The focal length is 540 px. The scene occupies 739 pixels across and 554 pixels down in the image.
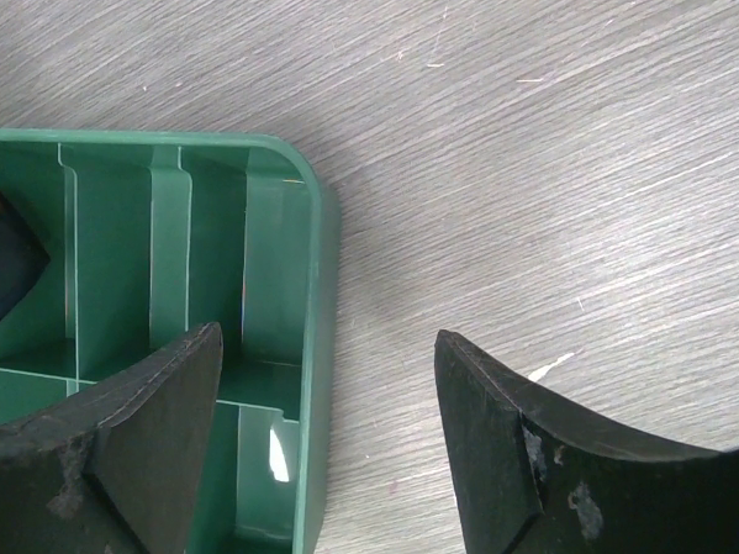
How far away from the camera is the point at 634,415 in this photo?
281mm

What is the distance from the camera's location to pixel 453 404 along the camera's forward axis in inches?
5.02

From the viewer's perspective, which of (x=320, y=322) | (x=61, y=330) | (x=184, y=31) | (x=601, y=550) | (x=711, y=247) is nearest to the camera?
(x=601, y=550)

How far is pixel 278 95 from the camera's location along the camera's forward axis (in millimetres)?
292

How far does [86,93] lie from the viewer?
1.012 feet

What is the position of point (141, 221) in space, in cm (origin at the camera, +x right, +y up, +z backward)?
(-13.2, 3.2, -29.9)

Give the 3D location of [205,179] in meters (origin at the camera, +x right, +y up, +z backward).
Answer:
(-0.077, 0.046, -0.246)

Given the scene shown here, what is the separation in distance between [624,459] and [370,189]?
0.24 metres

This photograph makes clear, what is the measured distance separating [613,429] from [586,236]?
210mm

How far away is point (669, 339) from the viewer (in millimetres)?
275

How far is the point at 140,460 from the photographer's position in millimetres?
88

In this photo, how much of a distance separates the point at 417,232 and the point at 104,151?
160 mm

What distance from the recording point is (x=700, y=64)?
261mm

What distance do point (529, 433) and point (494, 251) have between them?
0.21 meters

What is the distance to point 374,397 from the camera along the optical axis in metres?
0.30

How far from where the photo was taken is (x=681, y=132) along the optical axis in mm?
265

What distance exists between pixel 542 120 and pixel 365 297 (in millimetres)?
128

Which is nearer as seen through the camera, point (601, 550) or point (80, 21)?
point (601, 550)

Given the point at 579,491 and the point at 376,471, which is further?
the point at 376,471

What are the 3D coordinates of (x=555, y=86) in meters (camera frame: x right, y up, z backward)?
(0.092, 0.094, -0.271)

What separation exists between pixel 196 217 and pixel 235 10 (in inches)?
5.06

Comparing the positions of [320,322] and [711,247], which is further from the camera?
[711,247]

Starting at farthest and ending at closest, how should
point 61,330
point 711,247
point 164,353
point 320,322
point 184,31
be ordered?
point 61,330 → point 184,31 → point 711,247 → point 320,322 → point 164,353
